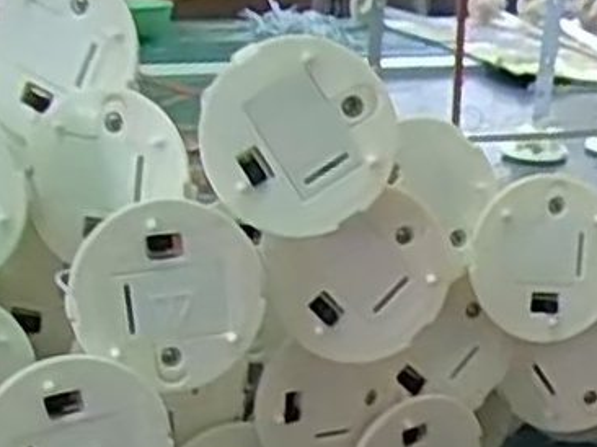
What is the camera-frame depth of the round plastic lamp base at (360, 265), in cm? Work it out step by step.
Edges: (276, 316), (452, 248)
Real size parallel to the image plane ~ 4.0 cm
Size in pixels = sqrt((452 - 276)**2 + (316 - 248)**2) = 189 px
Focal length ~ 1120 px
Depth = focal length * real size / size in pixels = 1120 * 4.0 / 189 = 23.7 cm
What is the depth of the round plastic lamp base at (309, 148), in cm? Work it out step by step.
Edges: (298, 34), (298, 238)
Real size parallel to the image plane ~ 4.1 cm
Size in pixels = 238 - 34 = 204 px
Depth = focal length * real size / size in pixels = 1120 * 4.1 / 204 = 22.5 cm
